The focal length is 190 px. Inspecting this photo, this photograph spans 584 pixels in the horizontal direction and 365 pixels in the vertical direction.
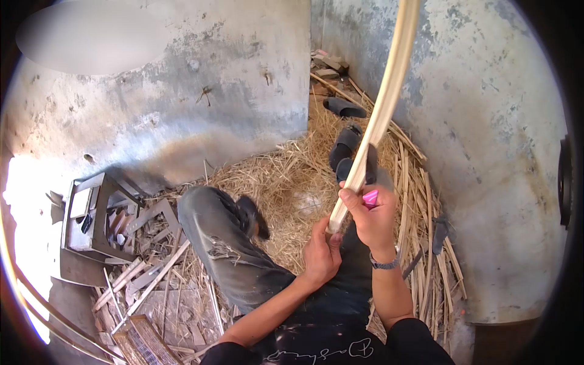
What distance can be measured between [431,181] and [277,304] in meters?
1.086

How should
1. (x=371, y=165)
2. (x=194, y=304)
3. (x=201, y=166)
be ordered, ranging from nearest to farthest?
(x=371, y=165) → (x=194, y=304) → (x=201, y=166)

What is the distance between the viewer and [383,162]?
93.5cm

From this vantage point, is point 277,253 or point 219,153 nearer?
point 277,253

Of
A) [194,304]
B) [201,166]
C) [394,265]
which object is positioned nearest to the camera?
[394,265]

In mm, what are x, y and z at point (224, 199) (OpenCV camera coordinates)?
(-139, 37, 410)

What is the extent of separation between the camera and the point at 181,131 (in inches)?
29.59

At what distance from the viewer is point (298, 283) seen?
361 millimetres

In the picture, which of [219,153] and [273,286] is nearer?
[273,286]

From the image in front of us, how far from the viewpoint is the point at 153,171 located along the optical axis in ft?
2.909

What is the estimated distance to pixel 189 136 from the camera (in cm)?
79.4

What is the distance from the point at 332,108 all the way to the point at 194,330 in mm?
1496

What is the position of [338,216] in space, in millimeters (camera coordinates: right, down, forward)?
(95, 61, 326)

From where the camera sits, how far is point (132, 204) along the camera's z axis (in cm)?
96.0

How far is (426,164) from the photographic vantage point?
89.3 centimetres

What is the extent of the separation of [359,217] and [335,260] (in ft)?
0.434

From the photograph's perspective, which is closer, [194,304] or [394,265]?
[394,265]

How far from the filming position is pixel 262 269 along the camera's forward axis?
0.420 meters

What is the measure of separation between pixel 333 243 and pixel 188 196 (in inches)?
12.41

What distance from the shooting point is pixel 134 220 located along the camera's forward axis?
0.928 metres

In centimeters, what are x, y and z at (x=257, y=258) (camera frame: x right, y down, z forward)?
(-6.8, 18.2, 42.1)

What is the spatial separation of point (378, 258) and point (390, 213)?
0.091 meters

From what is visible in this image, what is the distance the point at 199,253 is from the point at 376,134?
15.85 inches
